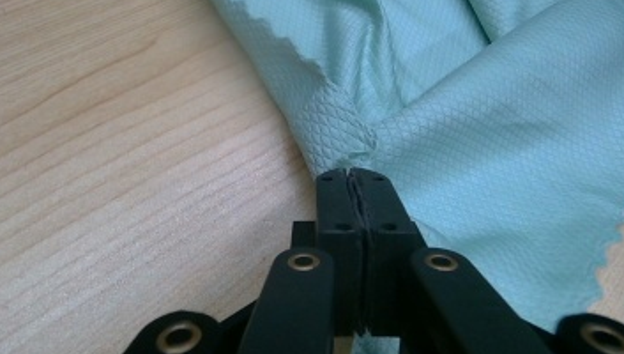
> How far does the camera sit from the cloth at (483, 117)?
13.8 cm, roughly.
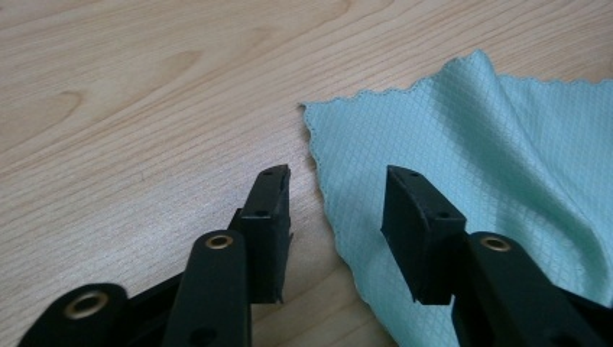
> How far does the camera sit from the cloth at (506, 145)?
11.7 cm, roughly.
